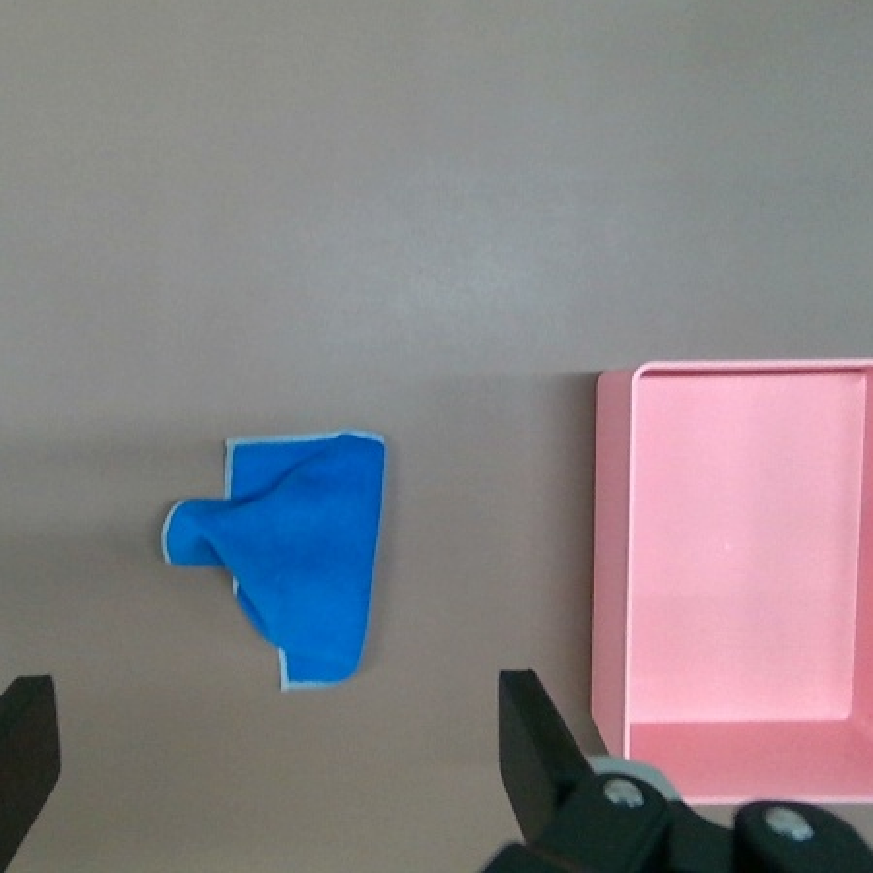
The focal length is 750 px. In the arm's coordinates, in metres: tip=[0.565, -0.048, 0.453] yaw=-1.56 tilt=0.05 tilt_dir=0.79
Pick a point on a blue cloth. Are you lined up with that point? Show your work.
Blue cloth: pixel (297, 553)
Where the gripper would land: (333, 439)
Gap right in the image: about -0.028 m
Gap up in the image: about -0.086 m
Image right, in the arm's axes = (cos(yaw), sin(yaw)) = (cos(-1.56), sin(-1.56)) = (0.011, -1.000)
Image up, in the arm's axes = (-sin(yaw), cos(yaw)) = (1.000, 0.011)
Move = gap right * image right + gap up * image up = -0.028 * (0.011, -1.000) + (-0.086) * (1.000, 0.011) = (-0.086, 0.027) m
Target = tip + move = (0.565, -0.048) + (-0.086, 0.027) = (0.479, -0.021) m
Length of the move = sqrt((-0.086)^2 + 0.027^2) = 0.090 m
Lined up (within 0.02 m)? 0.090 >= 0.02, so no
